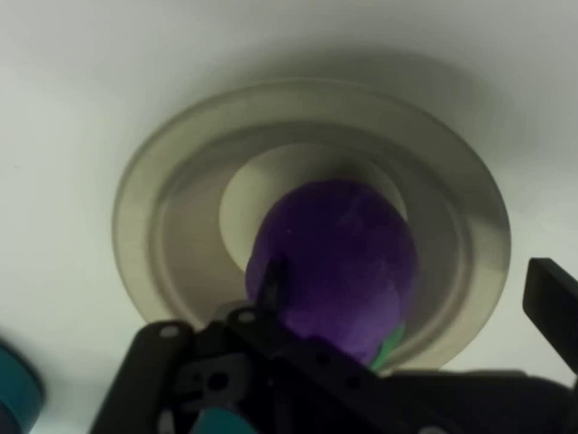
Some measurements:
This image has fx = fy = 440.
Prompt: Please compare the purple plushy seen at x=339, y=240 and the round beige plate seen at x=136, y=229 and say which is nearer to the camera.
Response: the purple plushy

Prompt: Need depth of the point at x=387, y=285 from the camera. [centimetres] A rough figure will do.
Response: 15 centimetres

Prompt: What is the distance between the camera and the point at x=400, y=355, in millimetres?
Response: 192 millimetres

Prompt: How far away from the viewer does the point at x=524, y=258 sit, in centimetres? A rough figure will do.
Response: 21 centimetres

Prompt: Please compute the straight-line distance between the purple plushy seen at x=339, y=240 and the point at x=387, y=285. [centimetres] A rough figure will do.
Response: 2 centimetres

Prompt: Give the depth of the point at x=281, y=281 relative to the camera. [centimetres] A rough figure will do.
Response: 14 centimetres

